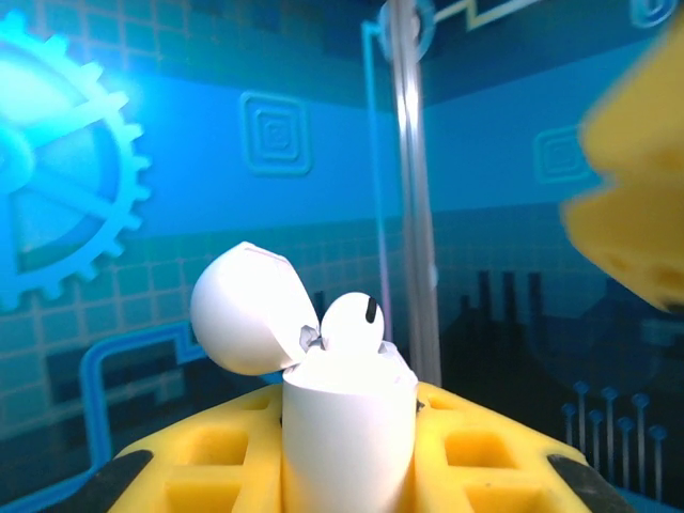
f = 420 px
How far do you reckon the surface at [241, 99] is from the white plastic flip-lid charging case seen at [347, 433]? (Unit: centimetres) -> 57.6
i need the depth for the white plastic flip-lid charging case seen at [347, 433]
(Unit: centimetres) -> 5.7
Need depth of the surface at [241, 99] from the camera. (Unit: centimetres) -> 56.4
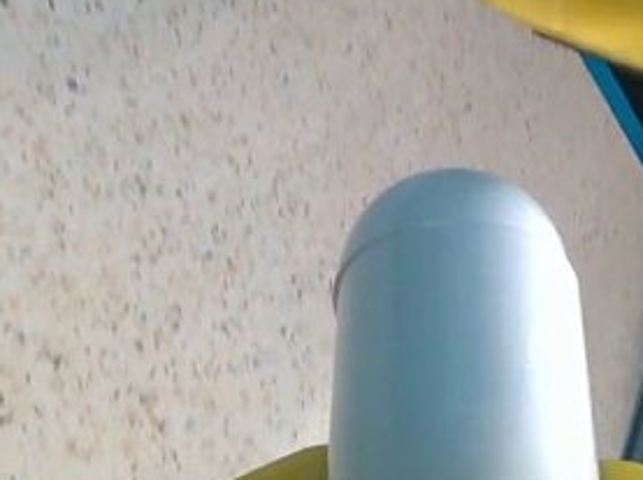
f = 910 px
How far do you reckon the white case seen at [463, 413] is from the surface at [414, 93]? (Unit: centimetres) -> 38.1
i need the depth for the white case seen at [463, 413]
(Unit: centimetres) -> 6.3
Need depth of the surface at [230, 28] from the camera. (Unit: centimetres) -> 35.2
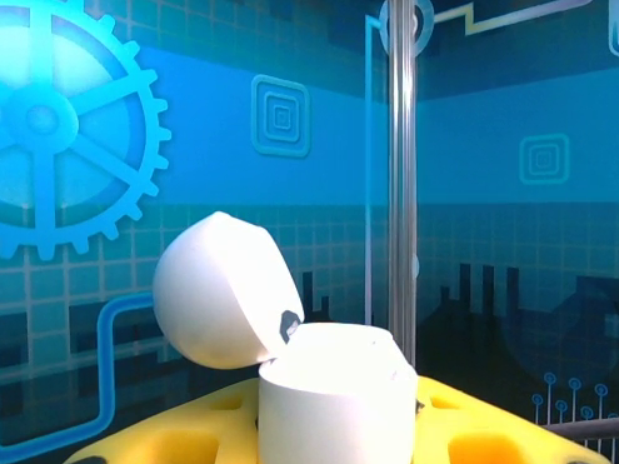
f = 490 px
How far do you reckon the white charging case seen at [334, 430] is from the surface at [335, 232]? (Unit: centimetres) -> 76.9
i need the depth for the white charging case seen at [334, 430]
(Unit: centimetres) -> 5.6
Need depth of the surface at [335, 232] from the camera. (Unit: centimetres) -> 82.3
